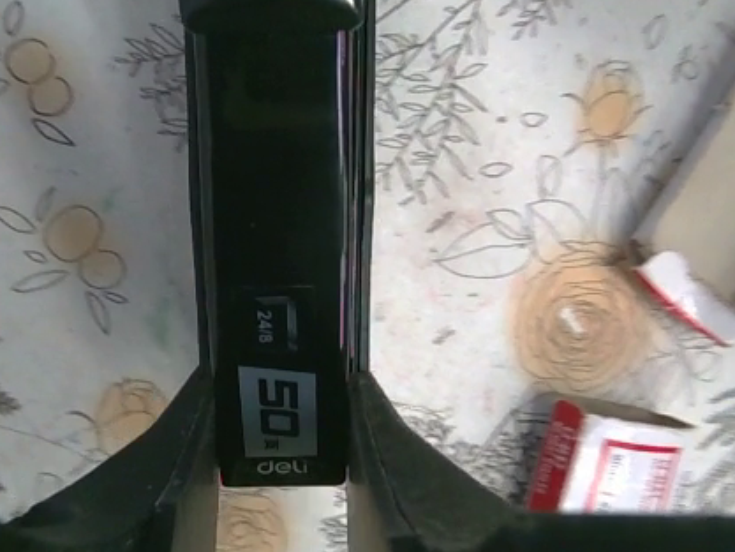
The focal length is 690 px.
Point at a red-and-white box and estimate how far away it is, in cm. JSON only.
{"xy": [608, 459], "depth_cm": 16.5}
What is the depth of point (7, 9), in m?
0.140
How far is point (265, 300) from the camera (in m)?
0.117
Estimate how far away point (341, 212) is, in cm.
11.4
